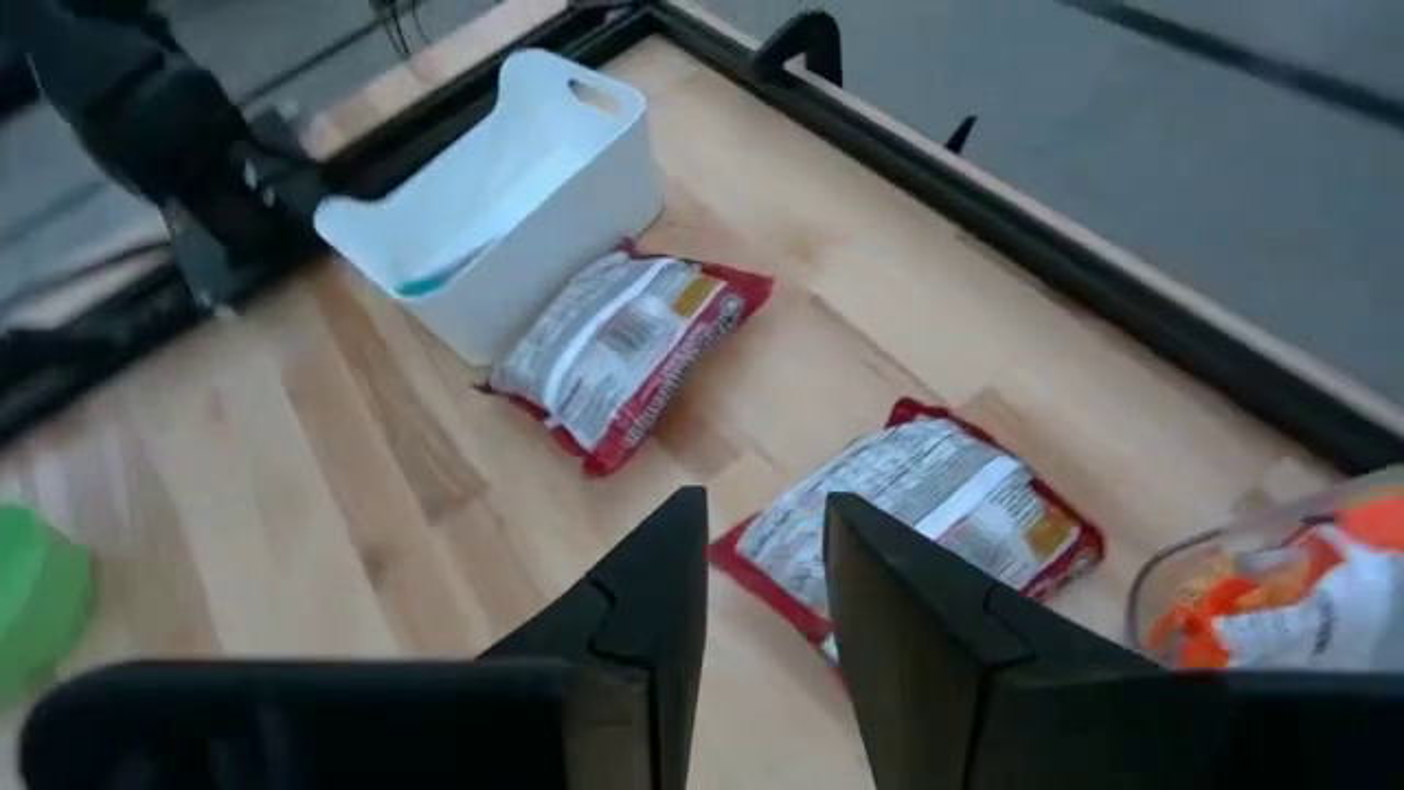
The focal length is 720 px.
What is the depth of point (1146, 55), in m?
1.72
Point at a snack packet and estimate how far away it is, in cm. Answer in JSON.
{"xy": [593, 371], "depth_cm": 38.9}
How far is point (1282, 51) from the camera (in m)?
1.64
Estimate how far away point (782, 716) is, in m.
0.32
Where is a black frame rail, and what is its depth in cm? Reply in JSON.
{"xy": [1093, 277], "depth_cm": 38.5}
